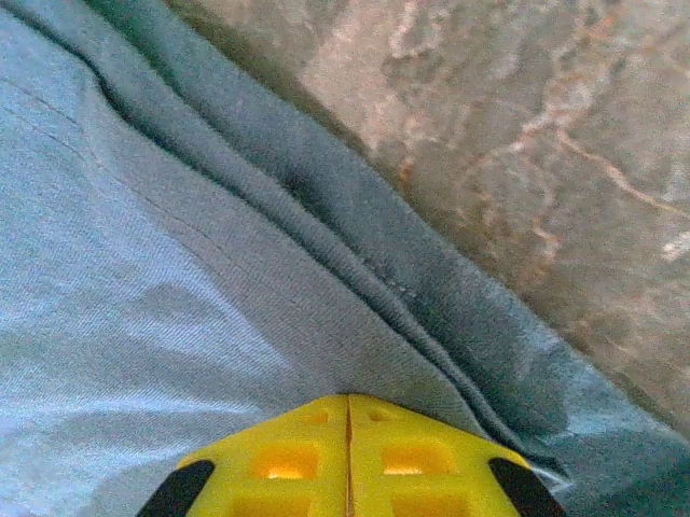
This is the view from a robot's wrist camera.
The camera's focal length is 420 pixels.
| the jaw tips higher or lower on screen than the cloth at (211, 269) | lower |
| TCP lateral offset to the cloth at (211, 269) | left by 3 centimetres |
